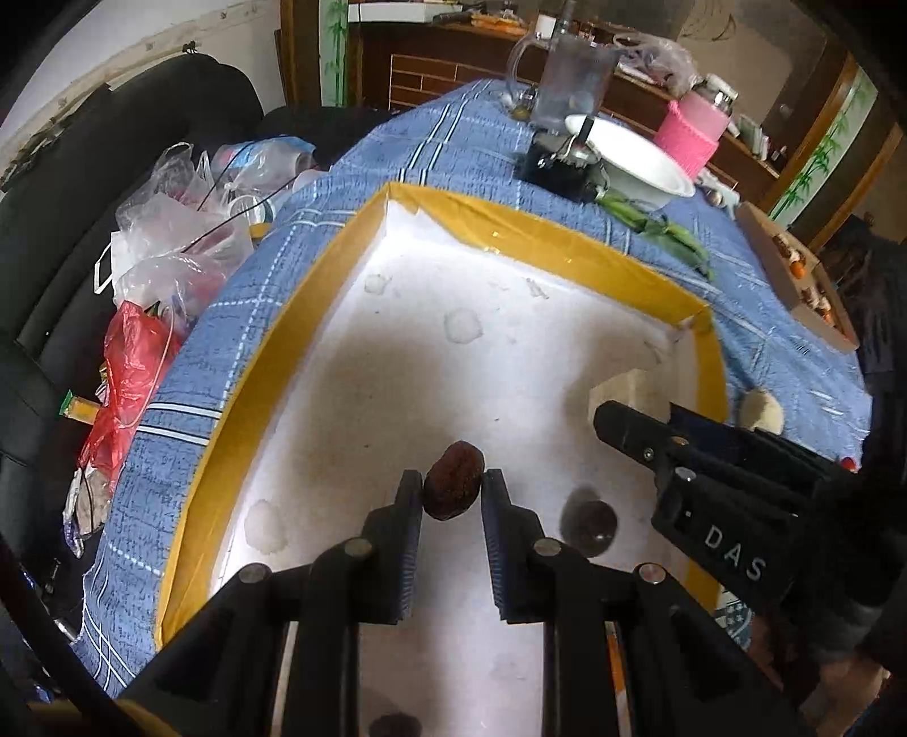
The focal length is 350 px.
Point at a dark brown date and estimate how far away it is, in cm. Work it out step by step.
Position in the image: (454, 488)
Endpoints: (430, 515), (478, 449)
Size in the image = √((478 - 430)² + (515 - 449)²) = 82 px
True size ≈ 2.9 cm
Depth = focal length × true size / size in the image = 350 × 2.9 / 82 = 12.4 cm
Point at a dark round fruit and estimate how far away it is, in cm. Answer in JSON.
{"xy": [590, 522], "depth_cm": 13.8}
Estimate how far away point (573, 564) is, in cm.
6.7
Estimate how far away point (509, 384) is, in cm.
18.1
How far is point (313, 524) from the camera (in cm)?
13.9
